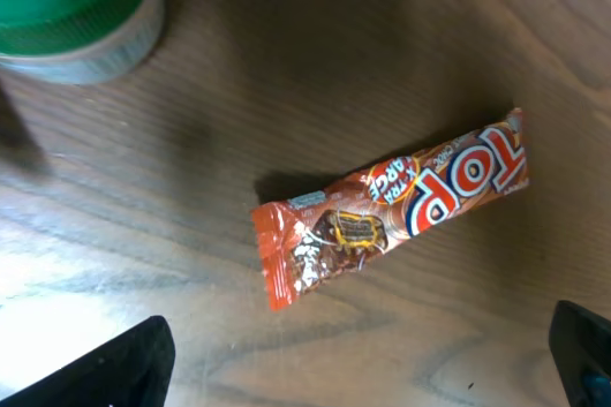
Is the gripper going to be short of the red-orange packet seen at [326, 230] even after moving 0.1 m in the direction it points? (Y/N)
N
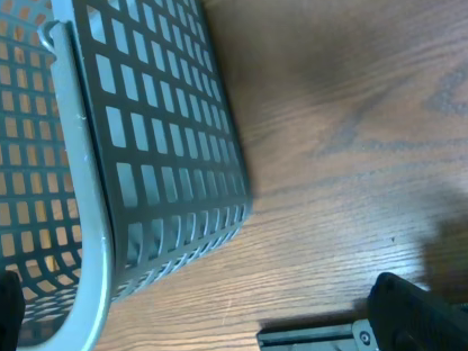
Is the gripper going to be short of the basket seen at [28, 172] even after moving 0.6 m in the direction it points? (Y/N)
N
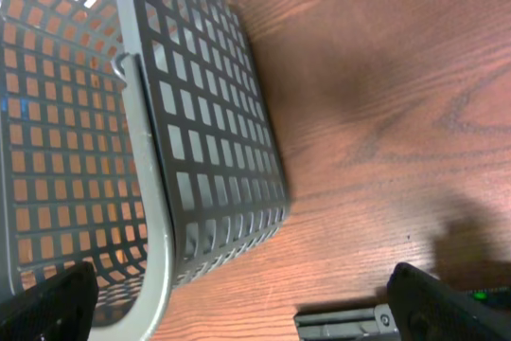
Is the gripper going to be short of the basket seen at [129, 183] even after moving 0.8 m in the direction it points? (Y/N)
N
